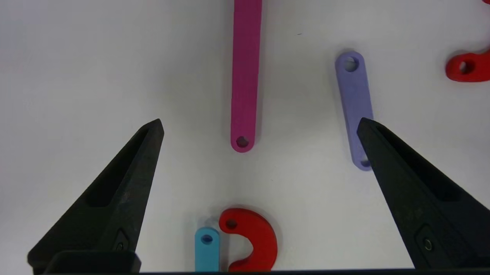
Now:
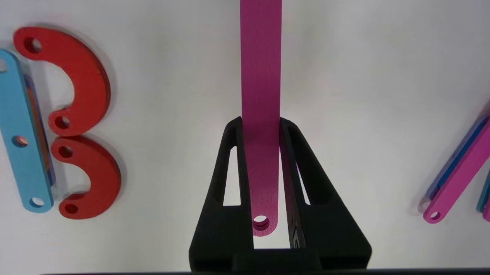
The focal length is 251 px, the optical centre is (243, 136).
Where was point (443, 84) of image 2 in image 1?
out of view
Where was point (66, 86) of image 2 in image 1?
[244, 246]
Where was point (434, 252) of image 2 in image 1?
out of view
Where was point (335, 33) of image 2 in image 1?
hidden
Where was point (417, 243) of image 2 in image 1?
out of view
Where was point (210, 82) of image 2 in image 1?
[360, 244]
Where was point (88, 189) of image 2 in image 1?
out of view
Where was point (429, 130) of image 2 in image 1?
out of view
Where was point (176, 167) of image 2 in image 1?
out of view
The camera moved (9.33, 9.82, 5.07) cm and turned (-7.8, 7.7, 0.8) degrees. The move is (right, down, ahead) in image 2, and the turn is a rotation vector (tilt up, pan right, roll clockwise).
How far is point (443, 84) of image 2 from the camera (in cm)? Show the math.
In image 1: out of view, so can't triangulate
Estimated depth ≈ 19.5 cm
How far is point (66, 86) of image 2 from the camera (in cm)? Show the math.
In image 1: (244, 246)
Lens distortion: small
Without the rotation = (244, 246) rotated by (7.8, -7.7, -0.8) degrees = (212, 208)
Parallax in x = 212 − 66 = 146 px
Pixels from centre = 212 − 243 = -31 px
Depth = (focal length × move right − pixels from centre × move ahead) ÷ parallax = (251 × 9.33 − (-31) × 5.07) ÷ 146 = (2341.83 − (-157.17)) ÷ 146 = 2499 ÷ 146 = 17.1 cm
